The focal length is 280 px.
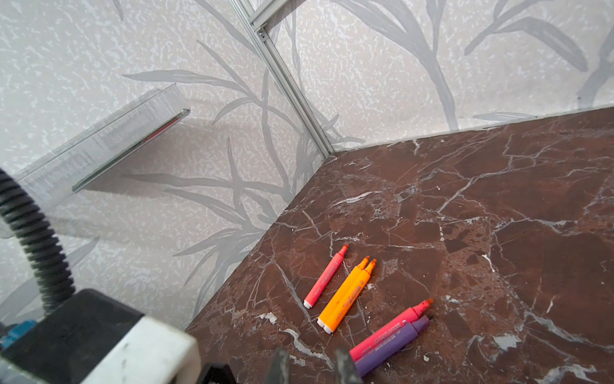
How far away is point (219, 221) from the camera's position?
71.6cm

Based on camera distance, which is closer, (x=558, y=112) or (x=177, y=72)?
(x=558, y=112)

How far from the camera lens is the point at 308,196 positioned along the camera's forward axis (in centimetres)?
73.9

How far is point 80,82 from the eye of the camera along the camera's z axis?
0.552 meters

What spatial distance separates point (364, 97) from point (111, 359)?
2.327 feet

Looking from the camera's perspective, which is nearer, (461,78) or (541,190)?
(541,190)

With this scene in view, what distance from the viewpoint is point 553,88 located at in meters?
0.462

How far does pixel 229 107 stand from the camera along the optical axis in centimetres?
73.2

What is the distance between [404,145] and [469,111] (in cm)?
14.1

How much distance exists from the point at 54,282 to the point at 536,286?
385mm

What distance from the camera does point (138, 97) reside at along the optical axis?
0.612 metres

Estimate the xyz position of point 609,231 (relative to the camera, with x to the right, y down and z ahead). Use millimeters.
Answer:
(311, 38, 286)

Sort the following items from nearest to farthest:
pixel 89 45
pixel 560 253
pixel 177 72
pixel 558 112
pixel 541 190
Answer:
pixel 560 253, pixel 541 190, pixel 558 112, pixel 89 45, pixel 177 72

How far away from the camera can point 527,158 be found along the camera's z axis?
41.6 centimetres

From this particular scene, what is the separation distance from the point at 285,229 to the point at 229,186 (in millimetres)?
188

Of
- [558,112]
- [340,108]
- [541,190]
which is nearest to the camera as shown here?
[541,190]

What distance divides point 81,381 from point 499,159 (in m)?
0.533

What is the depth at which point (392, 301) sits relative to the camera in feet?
1.210

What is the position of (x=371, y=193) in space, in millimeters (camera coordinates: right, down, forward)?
(133, 4, 583)

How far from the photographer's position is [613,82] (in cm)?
41.5

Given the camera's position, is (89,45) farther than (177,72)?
No

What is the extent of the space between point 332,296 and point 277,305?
11.4 centimetres

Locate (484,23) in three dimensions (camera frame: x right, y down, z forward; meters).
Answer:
(0.292, -0.259, 0.467)
